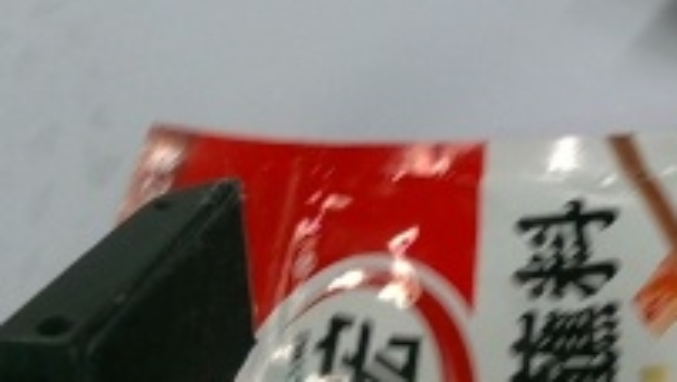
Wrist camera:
<question>I'd like the distance from the camera to the surface at x=340, y=266. Give it in inches.</question>
<answer>The image puts the surface at x=340, y=266 at a depth of 8.0 inches.</answer>
<question>I'd like the distance from the camera to the surface at x=216, y=38. Give it in inches.</question>
<answer>The image puts the surface at x=216, y=38 at a depth of 10.7 inches.</answer>
<question>I'd like the distance from the camera to the surface at x=434, y=25. Give it in inches.</question>
<answer>The image puts the surface at x=434, y=25 at a depth of 9.6 inches.</answer>
<question>I'd like the distance from the camera to the surface at x=21, y=88. Give it in inches.</question>
<answer>The image puts the surface at x=21, y=88 at a depth of 11.4 inches.</answer>
<question>I'd like the distance from the camera to the surface at x=464, y=336. Give it in inches.</question>
<answer>The image puts the surface at x=464, y=336 at a depth of 7.2 inches.</answer>
<question>I'd like the distance from the camera to the surface at x=641, y=145. Give it in inches.</question>
<answer>The image puts the surface at x=641, y=145 at a depth of 7.3 inches.</answer>
<question>distance camera the surface at x=628, y=159
Give it in inches.</question>
<answer>Measured from the camera, the surface at x=628, y=159 is 7.3 inches away.</answer>
